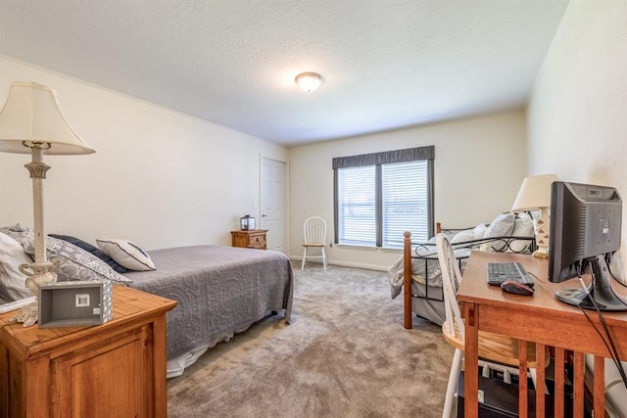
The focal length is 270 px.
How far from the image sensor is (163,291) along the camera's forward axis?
1.74 meters

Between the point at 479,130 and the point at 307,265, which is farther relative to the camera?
the point at 307,265

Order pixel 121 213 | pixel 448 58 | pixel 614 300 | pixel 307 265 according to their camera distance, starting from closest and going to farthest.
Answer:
1. pixel 614 300
2. pixel 448 58
3. pixel 121 213
4. pixel 307 265

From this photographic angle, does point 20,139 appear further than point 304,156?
No

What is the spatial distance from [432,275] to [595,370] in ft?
5.33

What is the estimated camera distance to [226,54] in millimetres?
2213

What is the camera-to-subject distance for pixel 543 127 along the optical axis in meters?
2.52

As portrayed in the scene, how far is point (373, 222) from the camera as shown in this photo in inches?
187

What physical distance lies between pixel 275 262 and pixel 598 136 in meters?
2.36

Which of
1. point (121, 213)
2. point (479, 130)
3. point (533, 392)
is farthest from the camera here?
point (479, 130)

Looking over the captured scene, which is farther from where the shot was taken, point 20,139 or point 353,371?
point 353,371

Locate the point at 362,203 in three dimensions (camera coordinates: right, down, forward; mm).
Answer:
(895, -106, 4836)

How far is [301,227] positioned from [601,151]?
4.49m

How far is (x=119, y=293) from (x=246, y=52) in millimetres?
1953

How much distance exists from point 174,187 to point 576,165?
3.87 metres

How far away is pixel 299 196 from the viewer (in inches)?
214

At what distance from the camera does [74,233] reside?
2592mm

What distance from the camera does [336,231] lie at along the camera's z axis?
5.05 metres

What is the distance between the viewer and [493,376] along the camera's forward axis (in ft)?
4.91

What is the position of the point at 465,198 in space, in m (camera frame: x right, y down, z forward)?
(2.23, -0.16, 3.91)

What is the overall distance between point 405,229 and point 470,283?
3474 mm

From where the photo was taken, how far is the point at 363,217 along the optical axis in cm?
484

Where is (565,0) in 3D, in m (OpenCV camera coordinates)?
(1.56, -1.29, 1.65)
